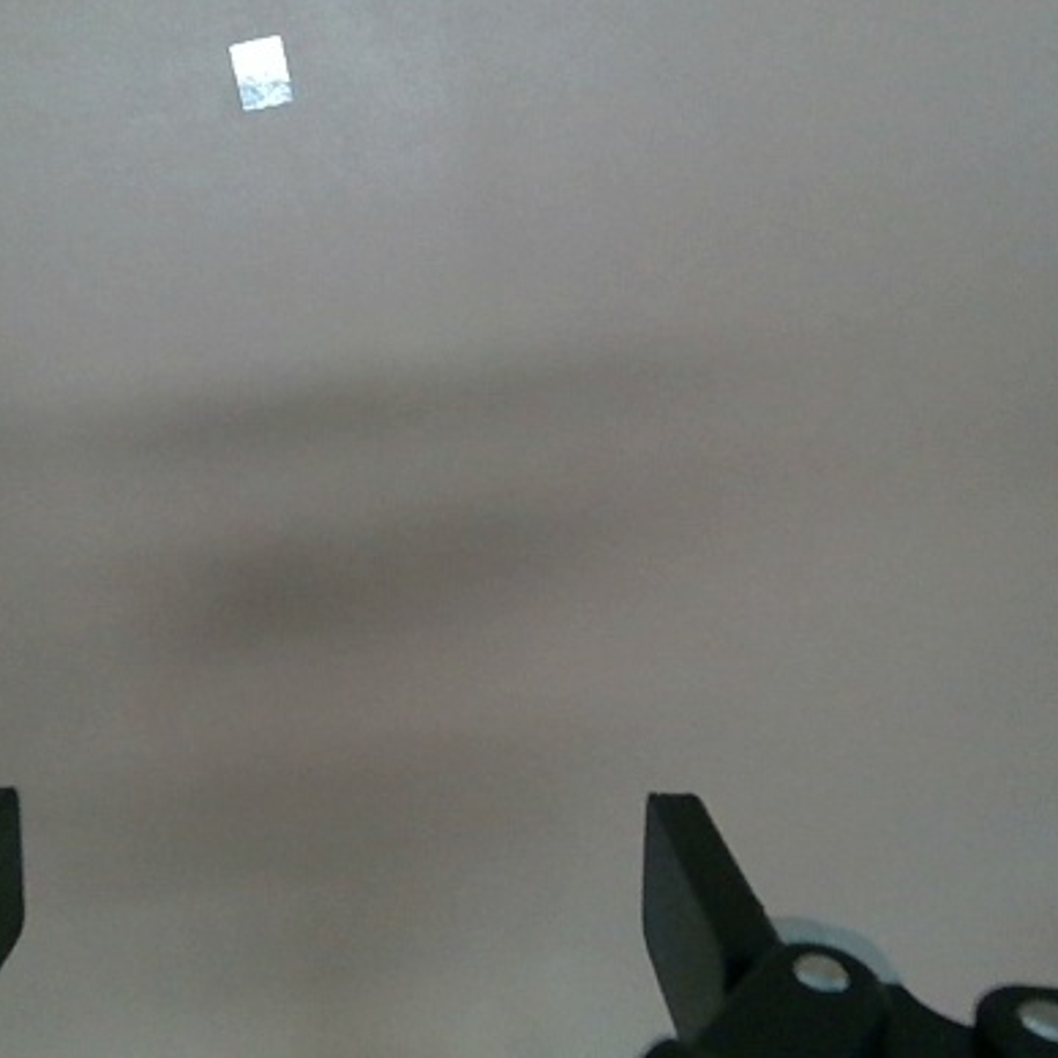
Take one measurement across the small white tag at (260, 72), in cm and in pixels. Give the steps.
True size ~ 3.3 cm
Opposite edges: (253, 39), (269, 108)
Size in pixels = sqrt((269 - 253)**2 + (108 - 39)**2) = 71 px
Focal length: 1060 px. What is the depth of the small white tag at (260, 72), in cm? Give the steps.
Distance = focal length * true size / size in pixels = 1060 * 3.3 / 71 = 49.3 cm
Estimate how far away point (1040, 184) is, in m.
0.531
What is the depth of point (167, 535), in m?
0.542
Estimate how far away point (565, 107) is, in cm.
51.0
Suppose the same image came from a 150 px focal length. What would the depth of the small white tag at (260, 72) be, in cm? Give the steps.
Distance = focal length * true size / size in pixels = 150 * 3.3 / 71 = 7.0 cm
